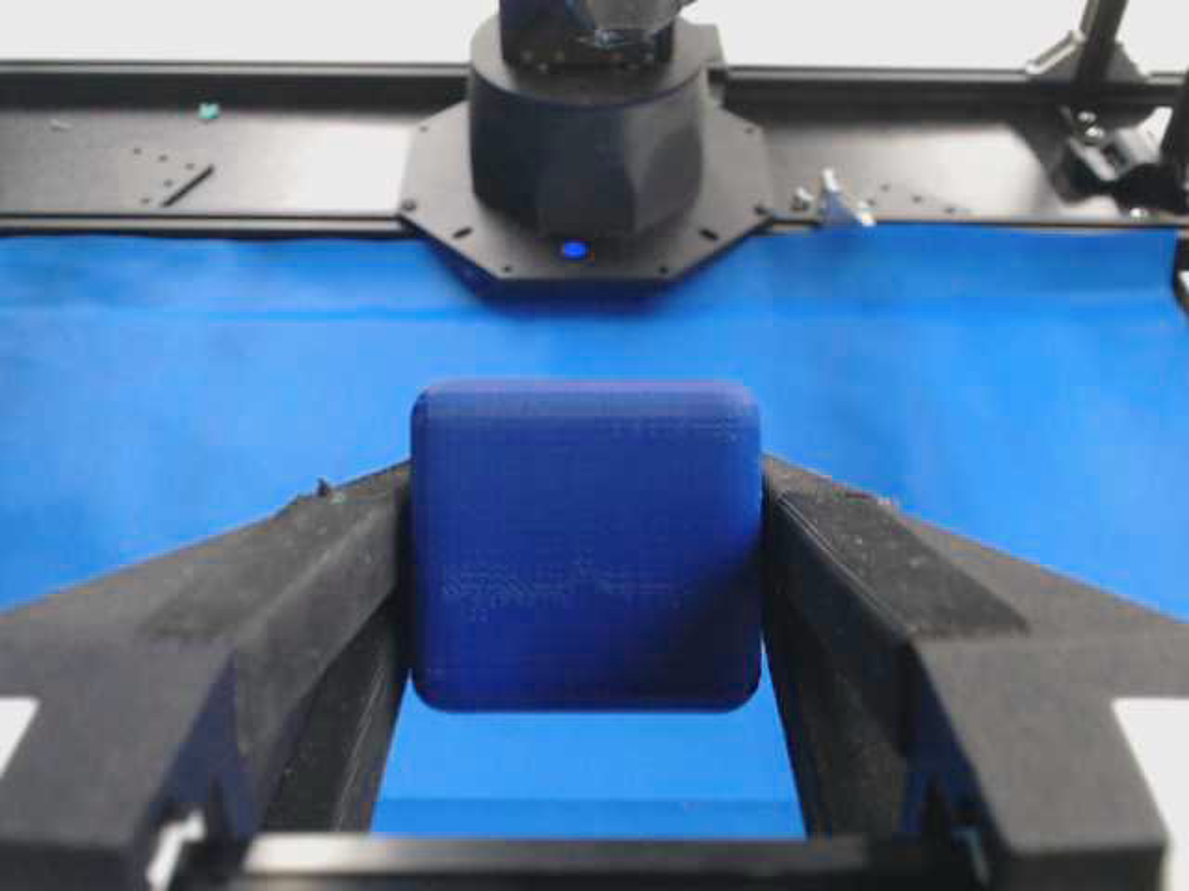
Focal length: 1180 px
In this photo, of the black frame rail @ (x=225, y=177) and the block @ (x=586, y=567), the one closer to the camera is the block.
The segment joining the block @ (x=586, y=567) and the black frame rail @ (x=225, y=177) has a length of 62 centimetres.
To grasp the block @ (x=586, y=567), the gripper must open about 4 centimetres.
